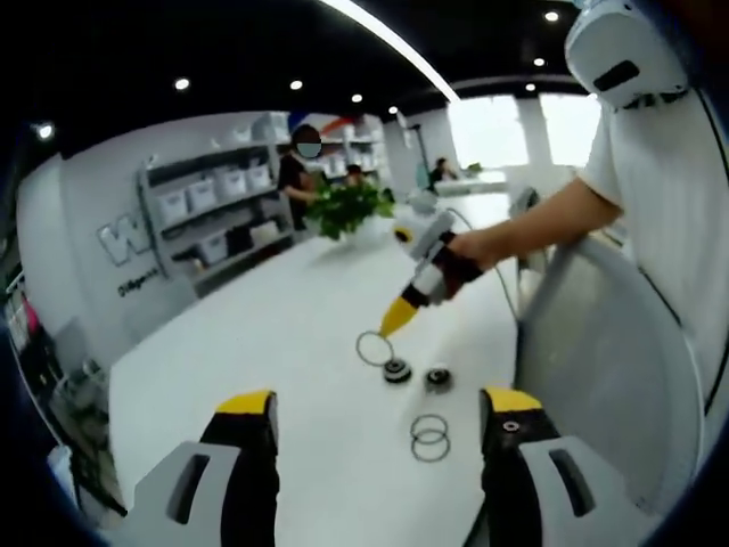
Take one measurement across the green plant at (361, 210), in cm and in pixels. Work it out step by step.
Physical size ≈ 34.1 cm
Edge pixels: (308, 212), (392, 210)
Size in pixels = √((392 − 308)² + (212 − 210)²) = 84 px
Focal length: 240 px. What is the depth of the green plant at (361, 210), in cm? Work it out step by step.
Distance from the camera = focal length × physical size / size in pixels = 240 × 34.1 / 84 = 97.4 cm
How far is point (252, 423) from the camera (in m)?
0.074
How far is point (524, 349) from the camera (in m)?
0.331
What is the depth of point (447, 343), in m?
0.383
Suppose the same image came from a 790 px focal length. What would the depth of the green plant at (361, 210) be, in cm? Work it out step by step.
Distance from the camera = focal length × physical size / size in pixels = 790 × 34.1 / 84 = 320.7 cm
